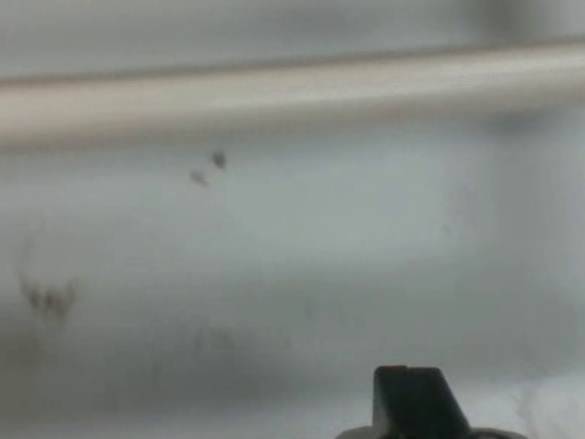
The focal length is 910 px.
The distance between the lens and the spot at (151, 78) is 20 cm.
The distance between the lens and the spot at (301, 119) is 21 cm.
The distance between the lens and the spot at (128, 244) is 31 cm.
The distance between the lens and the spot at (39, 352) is 29 cm.
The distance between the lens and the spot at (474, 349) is 31 cm.
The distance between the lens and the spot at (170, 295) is 30 cm.
